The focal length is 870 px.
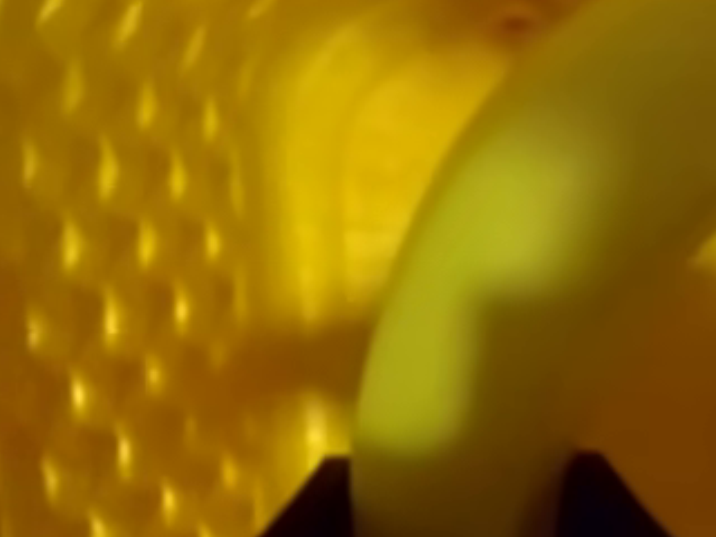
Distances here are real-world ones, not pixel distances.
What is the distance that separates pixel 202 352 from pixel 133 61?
0.217 ft

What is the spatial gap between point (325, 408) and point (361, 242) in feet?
0.14

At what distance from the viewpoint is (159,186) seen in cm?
18.2

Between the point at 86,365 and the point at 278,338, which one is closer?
the point at 86,365

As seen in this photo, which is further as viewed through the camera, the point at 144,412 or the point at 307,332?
the point at 307,332

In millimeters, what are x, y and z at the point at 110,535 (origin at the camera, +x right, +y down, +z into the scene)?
(-51, 53, 165)

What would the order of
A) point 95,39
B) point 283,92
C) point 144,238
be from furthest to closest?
point 283,92 → point 144,238 → point 95,39

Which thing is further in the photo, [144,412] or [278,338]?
[278,338]

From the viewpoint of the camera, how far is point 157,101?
17.5 centimetres

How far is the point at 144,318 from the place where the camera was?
0.18 m

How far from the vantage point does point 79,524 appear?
15.9 centimetres

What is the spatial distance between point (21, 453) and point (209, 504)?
0.182 feet

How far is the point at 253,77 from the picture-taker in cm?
19.5

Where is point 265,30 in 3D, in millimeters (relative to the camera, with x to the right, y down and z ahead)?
(-22, -53, 190)

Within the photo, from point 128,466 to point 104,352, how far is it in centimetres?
2.4

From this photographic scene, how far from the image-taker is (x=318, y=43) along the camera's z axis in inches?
7.87

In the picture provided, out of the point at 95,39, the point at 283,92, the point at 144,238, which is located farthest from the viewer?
the point at 283,92

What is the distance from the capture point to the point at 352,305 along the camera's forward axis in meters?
0.21

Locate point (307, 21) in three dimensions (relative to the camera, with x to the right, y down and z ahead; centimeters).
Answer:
(-1.3, -5.7, 19.5)

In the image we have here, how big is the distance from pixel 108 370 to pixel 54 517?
3.3cm

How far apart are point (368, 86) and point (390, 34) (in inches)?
0.53

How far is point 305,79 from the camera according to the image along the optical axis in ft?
0.67

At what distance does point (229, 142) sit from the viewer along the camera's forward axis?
19.6cm
